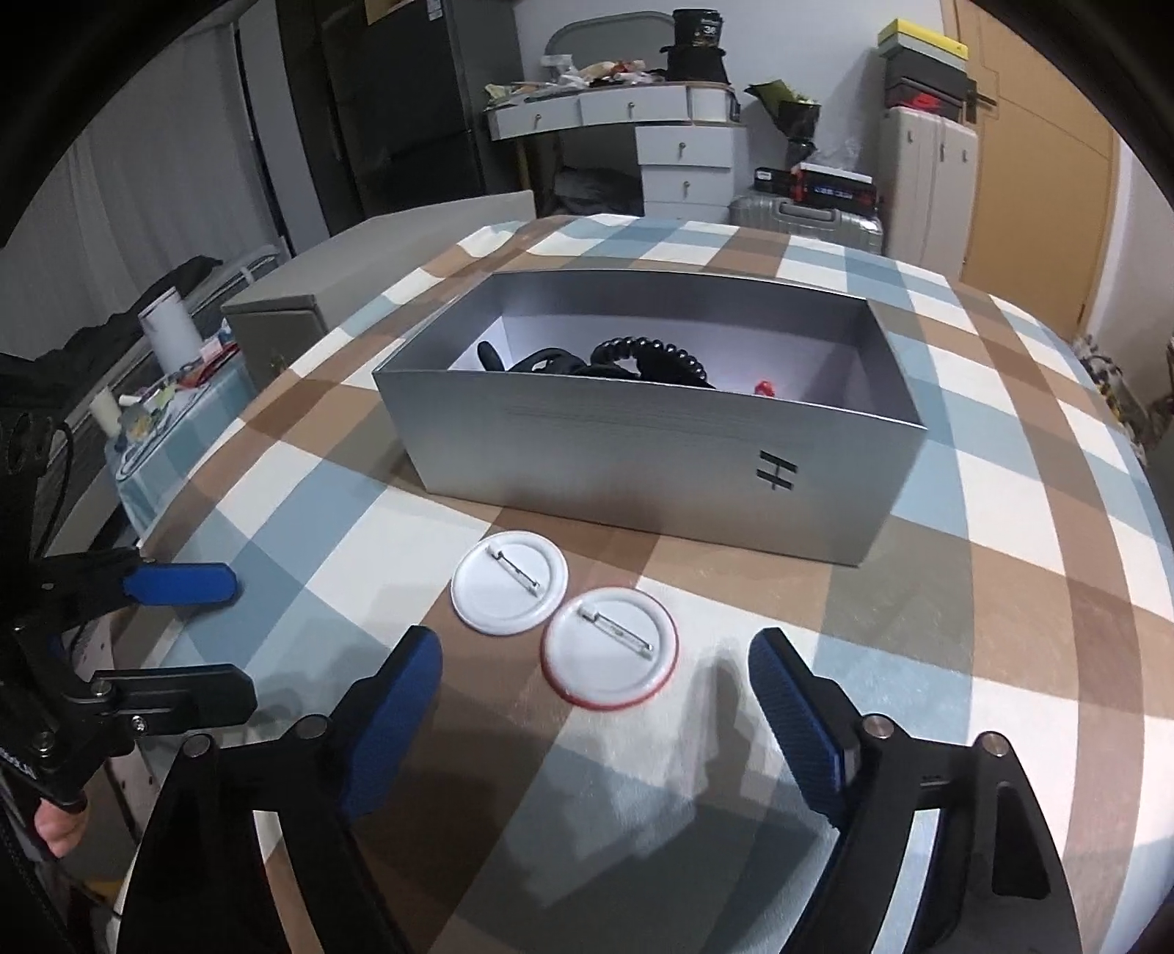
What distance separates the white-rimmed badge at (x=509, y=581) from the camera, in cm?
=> It's 15.4 centimetres away.
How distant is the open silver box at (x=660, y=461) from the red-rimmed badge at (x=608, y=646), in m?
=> 0.059 metres
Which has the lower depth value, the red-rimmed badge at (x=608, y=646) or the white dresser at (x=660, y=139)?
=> It's the red-rimmed badge.
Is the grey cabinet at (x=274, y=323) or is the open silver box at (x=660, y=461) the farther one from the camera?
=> The grey cabinet sits farther back.
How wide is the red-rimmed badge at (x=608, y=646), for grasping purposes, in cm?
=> Around 4.2 centimetres, I'd say.
